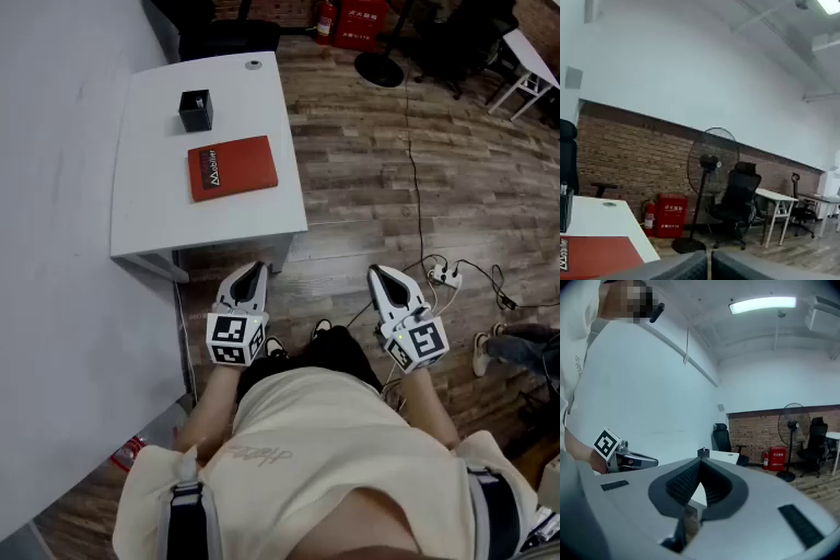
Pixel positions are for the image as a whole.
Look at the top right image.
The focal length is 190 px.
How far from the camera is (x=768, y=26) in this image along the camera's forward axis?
95.19 inches

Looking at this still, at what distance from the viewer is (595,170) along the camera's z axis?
1.91 meters

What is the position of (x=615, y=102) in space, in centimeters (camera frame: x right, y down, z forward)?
(-87.6, -39.6, 188.5)

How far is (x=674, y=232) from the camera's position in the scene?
214.5 cm

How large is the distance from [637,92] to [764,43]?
2.21 meters

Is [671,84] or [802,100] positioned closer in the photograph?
[671,84]

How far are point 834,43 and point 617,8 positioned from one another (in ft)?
8.46

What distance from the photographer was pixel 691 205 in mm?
2532

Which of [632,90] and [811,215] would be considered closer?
[632,90]

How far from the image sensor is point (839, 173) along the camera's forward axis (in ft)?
14.68

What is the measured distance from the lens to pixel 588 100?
1.77m

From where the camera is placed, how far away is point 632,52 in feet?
6.41

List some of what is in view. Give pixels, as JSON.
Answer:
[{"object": "red book", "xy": [583, 258]}]

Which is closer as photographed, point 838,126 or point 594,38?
point 594,38

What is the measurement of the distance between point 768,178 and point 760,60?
2.05 m

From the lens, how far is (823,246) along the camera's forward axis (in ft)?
8.23

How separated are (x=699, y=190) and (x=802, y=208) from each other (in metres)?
2.42

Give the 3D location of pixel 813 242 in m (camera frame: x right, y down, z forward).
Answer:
(1.956, 1.740, 2.637)
